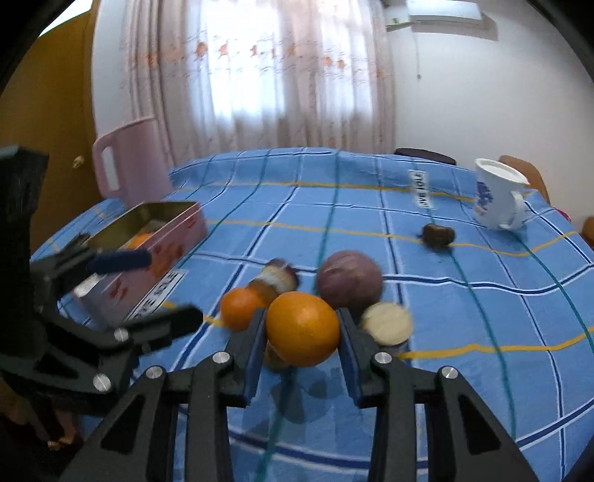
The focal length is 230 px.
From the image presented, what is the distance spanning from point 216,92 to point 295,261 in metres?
1.189

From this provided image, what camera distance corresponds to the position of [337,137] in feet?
5.353

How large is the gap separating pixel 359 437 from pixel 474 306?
0.144 metres

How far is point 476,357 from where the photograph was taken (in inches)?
4.35

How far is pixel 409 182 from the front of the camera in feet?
1.183

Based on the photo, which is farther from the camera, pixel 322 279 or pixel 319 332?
pixel 322 279

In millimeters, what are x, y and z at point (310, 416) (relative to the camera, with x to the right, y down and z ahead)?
(6, 92, 107)

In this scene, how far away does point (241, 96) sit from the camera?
3.478 ft

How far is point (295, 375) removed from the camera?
13.1 centimetres

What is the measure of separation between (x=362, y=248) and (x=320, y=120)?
154.6 cm

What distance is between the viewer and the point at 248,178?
0.455 m

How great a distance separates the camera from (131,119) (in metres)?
0.679

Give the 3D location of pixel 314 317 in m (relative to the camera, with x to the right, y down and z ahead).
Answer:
(0.007, 0.027, 0.097)

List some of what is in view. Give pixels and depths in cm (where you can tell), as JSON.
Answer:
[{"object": "small dark fruit", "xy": [439, 234], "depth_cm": 22.2}, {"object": "pink jug", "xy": [129, 163], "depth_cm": 38.7}, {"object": "worktop", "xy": [482, 314], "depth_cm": 14.1}, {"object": "white mug", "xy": [498, 200]}, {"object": "purple fruit", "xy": [349, 283], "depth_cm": 14.3}, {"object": "orange", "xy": [303, 327], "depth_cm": 9.4}]

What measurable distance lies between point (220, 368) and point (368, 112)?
7.391 feet

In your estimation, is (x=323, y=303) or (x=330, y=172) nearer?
(x=323, y=303)

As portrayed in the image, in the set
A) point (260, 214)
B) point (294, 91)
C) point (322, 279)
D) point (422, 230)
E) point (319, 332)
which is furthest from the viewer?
point (294, 91)

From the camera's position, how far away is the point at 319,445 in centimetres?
9.2
